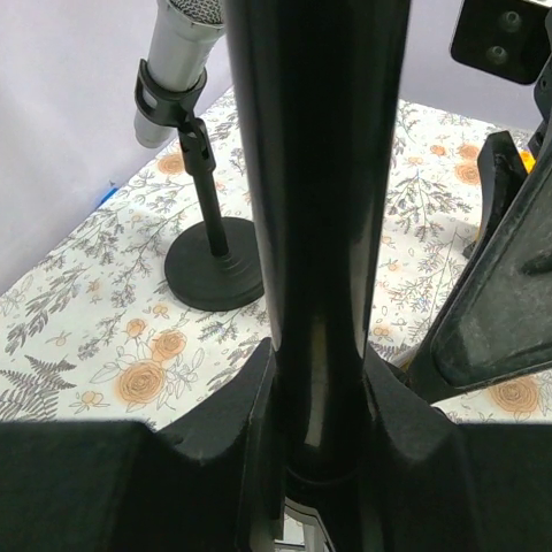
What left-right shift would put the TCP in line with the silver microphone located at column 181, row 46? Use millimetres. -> left 82 millimetres
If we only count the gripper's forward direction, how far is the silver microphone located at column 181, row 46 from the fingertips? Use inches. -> 8 inches
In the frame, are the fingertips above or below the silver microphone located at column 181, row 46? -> below
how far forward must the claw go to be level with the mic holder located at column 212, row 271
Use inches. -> 9 inches
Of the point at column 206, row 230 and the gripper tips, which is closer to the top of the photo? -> the point at column 206, row 230
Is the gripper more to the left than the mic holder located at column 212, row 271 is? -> no
